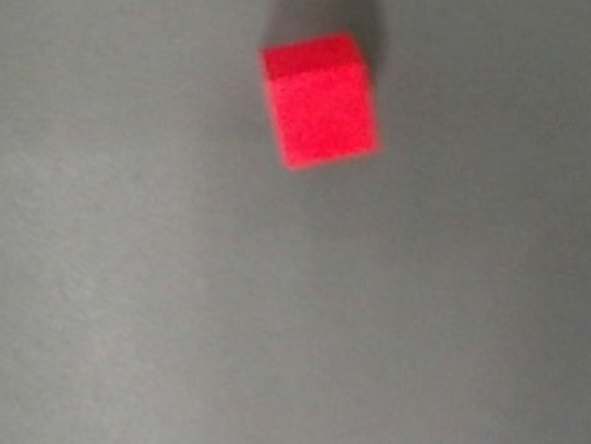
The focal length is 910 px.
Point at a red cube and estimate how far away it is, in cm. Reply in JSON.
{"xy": [318, 85], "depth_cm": 31.8}
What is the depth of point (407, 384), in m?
0.45
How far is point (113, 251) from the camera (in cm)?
38.5
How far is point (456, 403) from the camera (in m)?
0.46
